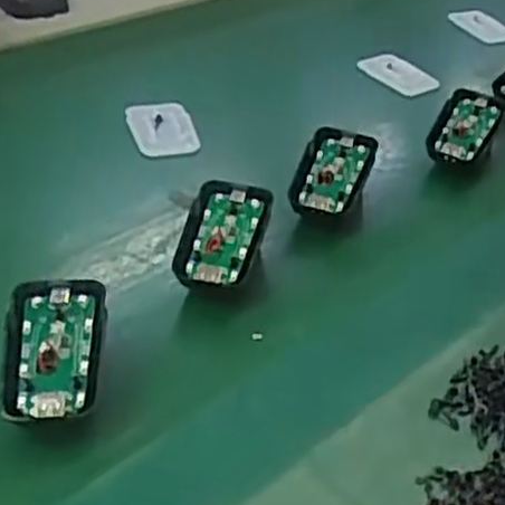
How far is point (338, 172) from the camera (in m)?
0.535
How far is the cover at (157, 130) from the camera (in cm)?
61.0
